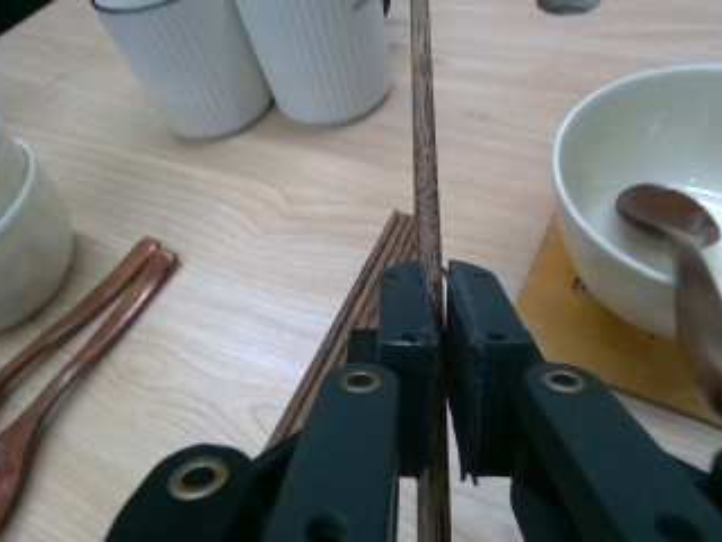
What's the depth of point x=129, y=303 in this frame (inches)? 11 in.
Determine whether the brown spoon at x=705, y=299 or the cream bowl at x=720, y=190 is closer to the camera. The brown spoon.
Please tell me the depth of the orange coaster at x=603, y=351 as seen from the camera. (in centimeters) 20 cm.
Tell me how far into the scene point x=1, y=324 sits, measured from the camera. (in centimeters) 27 cm.
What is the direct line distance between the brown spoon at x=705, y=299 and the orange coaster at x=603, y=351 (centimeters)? 8 cm.
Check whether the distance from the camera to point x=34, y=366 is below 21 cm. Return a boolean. False
